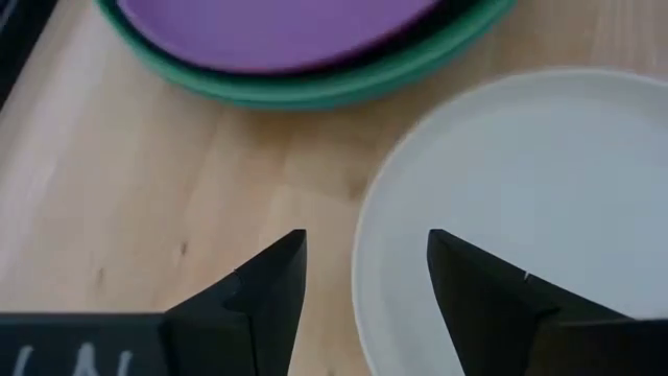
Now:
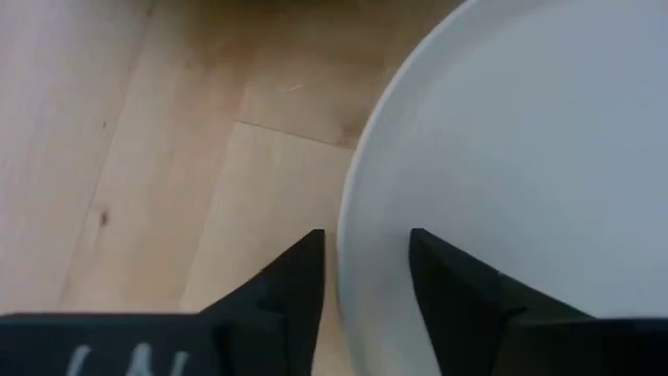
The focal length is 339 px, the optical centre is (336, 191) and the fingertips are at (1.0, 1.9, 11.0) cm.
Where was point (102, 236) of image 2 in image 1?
[183, 261]
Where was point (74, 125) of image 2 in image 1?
[166, 185]
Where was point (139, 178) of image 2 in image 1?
[209, 221]
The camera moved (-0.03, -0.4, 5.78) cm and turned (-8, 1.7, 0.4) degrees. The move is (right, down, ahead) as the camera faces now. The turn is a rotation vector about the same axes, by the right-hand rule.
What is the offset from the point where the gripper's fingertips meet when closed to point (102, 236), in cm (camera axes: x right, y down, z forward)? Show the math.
Match in image 1: (183, 261)
Lens distortion: small
Corrected for the turn = (183, 261) rotated by (8, -1.7, -0.4) degrees = (174, 214)
Parallax in x = 174 − 102 = 72 px
Pixels from centre = 174 − 336 = -162 px
Depth = (focal length × move right − pixels from centre × move ahead) / parallax = (339 × (-0.03) − (-162) × 5.78) / 72 = (-10.17 − (-936.36)) / 72 = 926.19 / 72 = 12.9 cm
Right of the camera = (x − centre x) × depth / focal length = (102 − 336) × 12.9 / 339 = -8.9 cm
Down from the camera = (y − centre y) × depth / focal length = (236 − 191) × 12.9 / 339 = 1.7 cm
From the fingertips = (right, down, depth) − fingertips = (-8.9, 1.7, 12.9) − (1.0, 1.9, 11.0) = (-9.9, -0.2, 1.9) cm
Would closing now pinch that exact spot? no
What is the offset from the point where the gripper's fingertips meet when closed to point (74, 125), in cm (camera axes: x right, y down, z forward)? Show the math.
Match in image 1: (166, 185)
Lens distortion: small
Corrected for the turn = (166, 185) rotated by (8, -1.7, -0.4) degrees = (151, 138)
Parallax in x = 151 − 74 = 77 px
Pixels from centre = 151 − 336 = -185 px
Depth = (focal length × move right − pixels from centre × move ahead) / parallax = (339 × (-0.03) − (-185) × 5.78) / 77 = (-10.17 − (-1069.3)) / 77 = 1059.13 / 77 = 13.8 cm
Right of the camera = (x − centre x) × depth / focal length = (74 − 336) × 13.8 / 339 = -10.7 cm
Down from the camera = (y − centre y) × depth / focal length = (125 − 191) × 13.8 / 339 = -2.7 cm
From the fingertips = (right, down, depth) − fingertips = (-10.7, -2.7, 13.8) − (1.0, 1.9, 11.0) = (-11.7, -4.6, 2.8) cm
Would closing now pinch that exact spot? no
